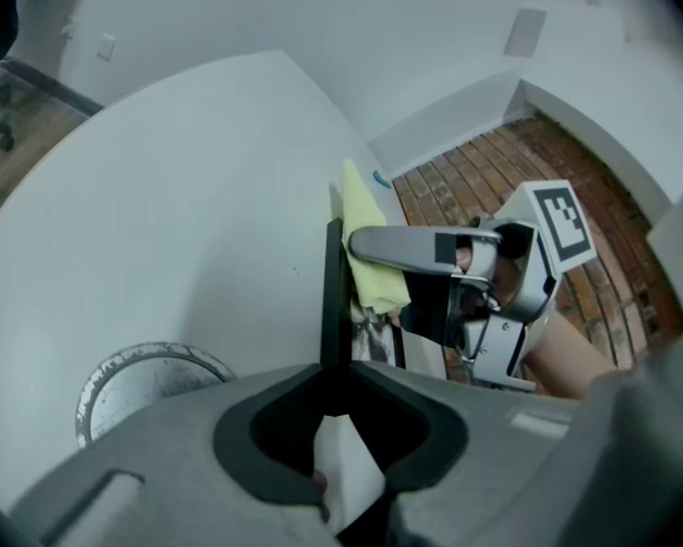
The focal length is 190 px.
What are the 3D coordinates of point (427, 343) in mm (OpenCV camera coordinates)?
(165, 133, 335)

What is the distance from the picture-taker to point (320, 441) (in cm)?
8.7

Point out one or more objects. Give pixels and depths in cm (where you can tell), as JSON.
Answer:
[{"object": "round grey ring", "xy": [141, 390]}, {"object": "cloth", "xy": [367, 267], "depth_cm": 14.1}]

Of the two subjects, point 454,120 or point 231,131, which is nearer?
point 231,131

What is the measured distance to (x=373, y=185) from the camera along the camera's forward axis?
0.410 metres

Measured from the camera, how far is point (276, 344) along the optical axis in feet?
0.295

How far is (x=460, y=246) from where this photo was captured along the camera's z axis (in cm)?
11.6

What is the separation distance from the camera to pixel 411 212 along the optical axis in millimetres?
635

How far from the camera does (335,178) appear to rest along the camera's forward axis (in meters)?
0.235

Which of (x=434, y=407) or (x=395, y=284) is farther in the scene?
(x=395, y=284)

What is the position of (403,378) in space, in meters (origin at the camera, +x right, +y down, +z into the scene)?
(0.028, 0.048, 0.078)

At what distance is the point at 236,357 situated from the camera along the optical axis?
71 mm

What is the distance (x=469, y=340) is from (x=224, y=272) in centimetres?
15.6

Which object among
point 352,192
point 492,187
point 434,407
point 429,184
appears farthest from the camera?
point 429,184

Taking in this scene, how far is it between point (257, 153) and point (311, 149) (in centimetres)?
10.7

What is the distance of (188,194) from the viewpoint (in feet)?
0.241

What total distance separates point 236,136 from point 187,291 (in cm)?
11.9

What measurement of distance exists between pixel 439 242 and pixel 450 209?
54.9 centimetres
